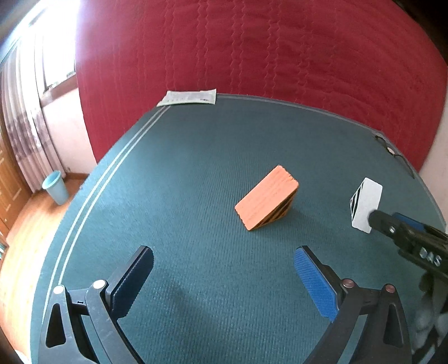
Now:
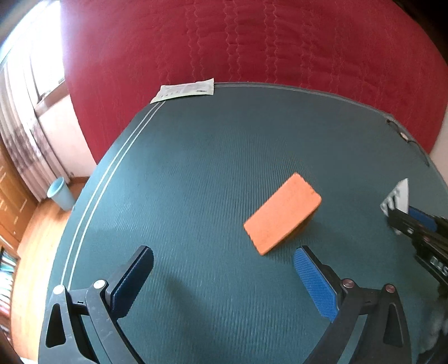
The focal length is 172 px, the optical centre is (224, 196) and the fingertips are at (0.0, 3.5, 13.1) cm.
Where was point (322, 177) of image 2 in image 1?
[308, 178]
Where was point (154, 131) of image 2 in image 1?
[158, 132]
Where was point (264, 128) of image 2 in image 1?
[257, 136]
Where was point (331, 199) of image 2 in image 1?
[314, 195]
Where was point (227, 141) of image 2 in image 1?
[225, 144]
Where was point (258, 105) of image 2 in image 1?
[253, 116]
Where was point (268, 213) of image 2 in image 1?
[255, 196]
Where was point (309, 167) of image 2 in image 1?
[296, 168]
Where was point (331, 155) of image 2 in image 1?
[318, 161]
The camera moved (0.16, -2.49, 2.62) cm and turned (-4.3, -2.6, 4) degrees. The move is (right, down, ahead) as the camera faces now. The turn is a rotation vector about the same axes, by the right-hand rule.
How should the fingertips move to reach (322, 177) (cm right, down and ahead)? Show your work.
In image 1: (308, 178)
Lens distortion: large, but it has little effect on this depth
Without the rotation = (308, 178) rotated by (4.3, 2.6, -4) degrees = (317, 158)
Parallax in y = 158 - 177 = -19 px
Pixels from centre = 158 - 196 = -38 px
Depth = (focal length × move down - pixels from centre × move ahead) / parallax = (172 × (-2.49) - (-38) × 2.62) / (-19) = (-428.28 - (-99.56)) / (-19) = -328.72 / (-19) = 17.3 cm
Right of the camera ≈ 11.1 cm
Down from the camera ≈ -2.1 cm
Offset = (right, down, depth) - fingertips = (11.1, -2.1, 17.3) - (0.0, 3.5, 13.1) = (11.1, -5.6, 4.2) cm
Between the fingers? no
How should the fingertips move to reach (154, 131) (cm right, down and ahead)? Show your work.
In image 1: (158, 132)
Lens distortion: too large to triangulate
Depth ≈ 23.7 cm
Right of the camera ≈ -10.9 cm
Down from the camera ≈ -10.0 cm
Offset = (right, down, depth) - fingertips = (-10.9, -10.0, 23.7) - (0.0, 3.5, 13.1) = (-10.9, -13.5, 10.6) cm
Between the fingers? no
